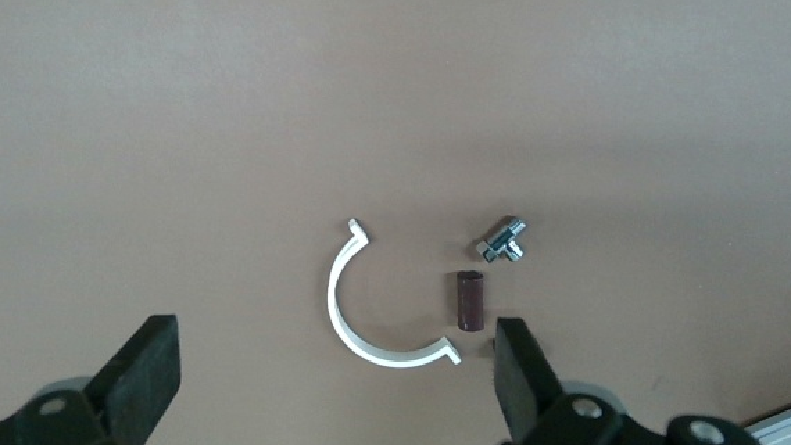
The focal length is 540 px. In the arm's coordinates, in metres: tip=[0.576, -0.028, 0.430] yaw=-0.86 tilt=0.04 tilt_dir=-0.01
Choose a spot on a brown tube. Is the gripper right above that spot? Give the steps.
Brown tube: at (469, 280)
Spot straight below the gripper: (353, 177)
Error right in the picture ≈ 0.125 m
Error up in the picture ≈ -0.114 m
Picture right, in the arm's axes = (cos(yaw), sin(yaw)) = (cos(-0.86), sin(-0.86)) = (0.652, -0.758)
Picture up, in the arm's axes = (-sin(yaw), cos(yaw)) = (0.758, 0.652)
Move = error right × picture right + error up × picture up = 0.125 × (0.652, -0.758) + (-0.114) × (0.758, 0.652) = (-0.005, -0.169) m
Target = tip + move = (0.576, -0.028) + (-0.005, -0.169) = (0.571, -0.197) m
Distance to move = √((-0.005)² + (-0.169)²) = 0.169 m
Lined up (within 0.02 m)? 0.169 ≥ 0.02, so no
